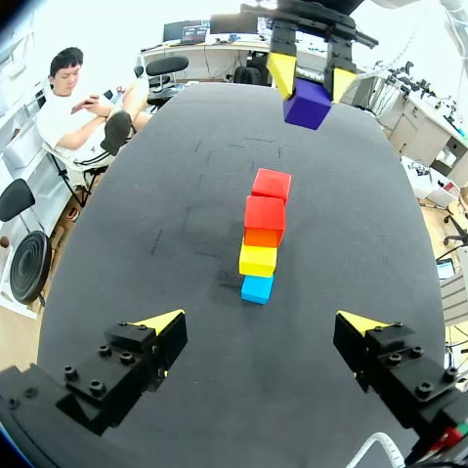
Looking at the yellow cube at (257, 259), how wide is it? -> about 0.031 m
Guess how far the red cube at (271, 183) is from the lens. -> about 0.176 m
